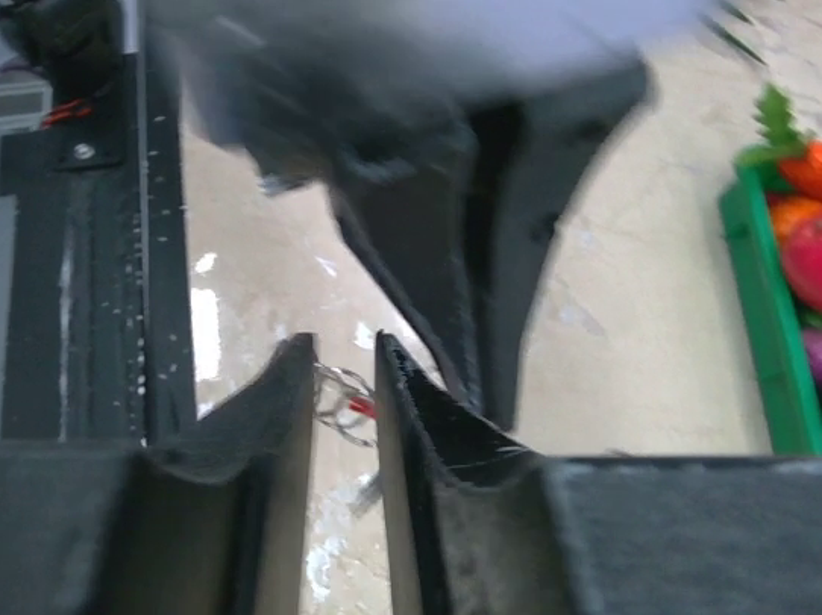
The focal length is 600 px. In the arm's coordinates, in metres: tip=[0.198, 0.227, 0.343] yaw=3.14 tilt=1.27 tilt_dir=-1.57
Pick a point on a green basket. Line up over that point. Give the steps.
Green basket: pixel (789, 399)
Spot straight below the gripper: (343, 464)
Error right in the image ≈ 0.327 m
Error up in the image ≈ 0.041 m
Image right, in the arm's axes = (cos(yaw), sin(yaw)) = (cos(3.14), sin(3.14)) = (-1.000, 0.002)
Image up, in the arm's axes = (-sin(yaw), cos(yaw)) = (-0.002, -1.000)
Move = error right * image right + error up * image up = 0.327 * (-1.000, 0.002) + 0.041 * (-0.002, -1.000) = (-0.327, -0.040) m
New position = tip + move = (0.198, 0.227) + (-0.327, -0.040) = (-0.129, 0.187) m
Length of the move = sqrt((-0.327)^2 + (-0.040)^2) = 0.329 m
Lined up before moving (within 0.02 m)? 0.329 >= 0.02, so no
